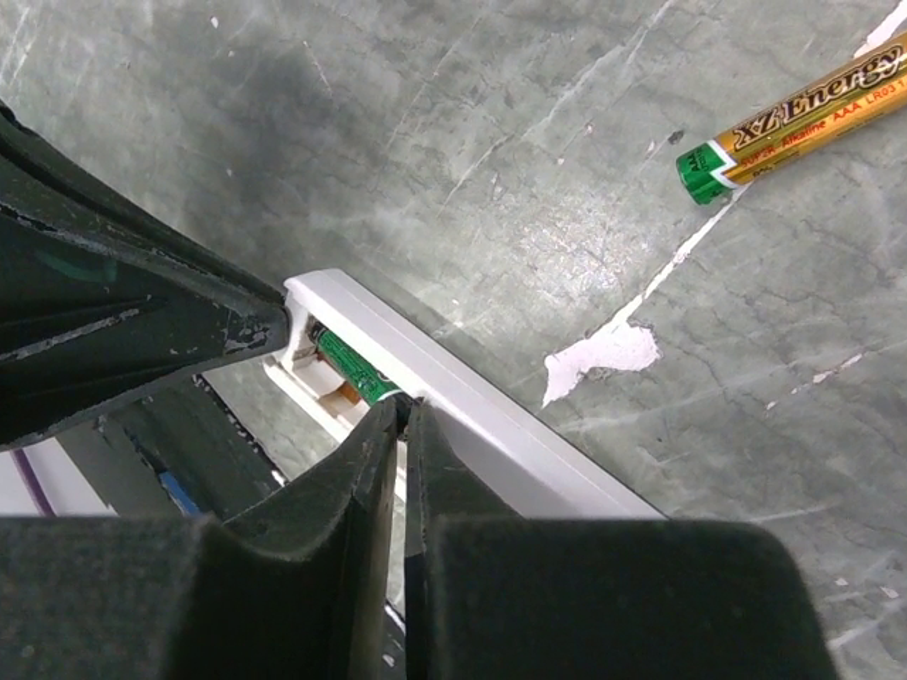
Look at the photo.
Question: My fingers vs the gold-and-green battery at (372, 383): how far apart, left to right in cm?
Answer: 0.9 left

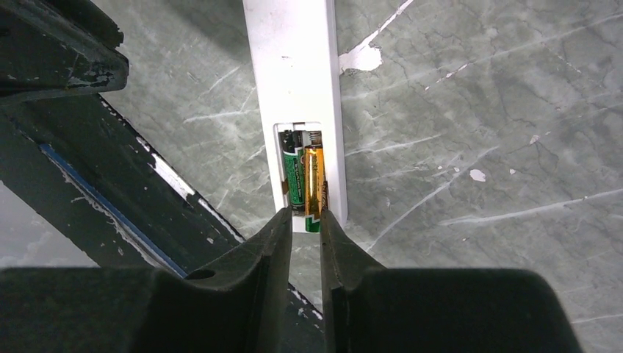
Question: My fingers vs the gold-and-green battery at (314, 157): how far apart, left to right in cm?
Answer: 0.4 right

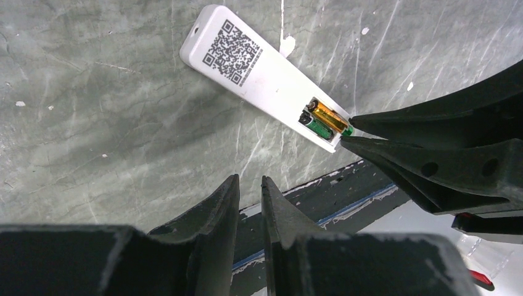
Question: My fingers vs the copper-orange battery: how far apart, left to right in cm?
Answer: 5.8 right

